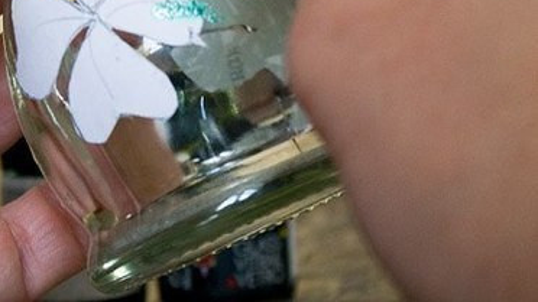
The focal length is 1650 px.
### What is the depth value of the bottle base?
About 0.352 m

### Give me a length estimate for the bottle base.
About 0.057 m

### distance from the bottle base at x=214, y=213 to the white petal sticker on bottle body at x=101, y=19?
About 0.048 m

